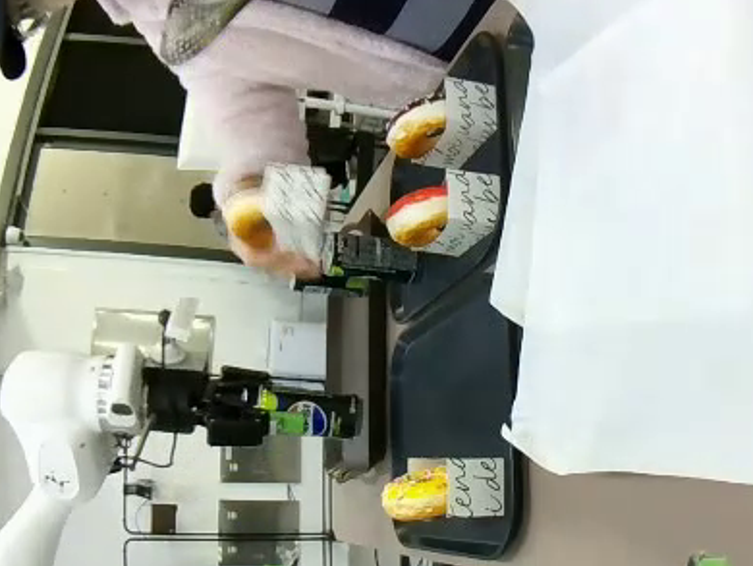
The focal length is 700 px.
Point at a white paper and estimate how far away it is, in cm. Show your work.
Position in the image: (475, 480)
Edges: (474, 458), (474, 516)
Apparent size = 516 - 458 = 58 px
Actual size ~ 5.1 cm
Depth = focal length * actual size / apparent size = 700 * 5.1 / 58 = 61.6 cm
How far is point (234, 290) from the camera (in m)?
3.99
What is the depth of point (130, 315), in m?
3.74
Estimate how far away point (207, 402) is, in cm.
69.2
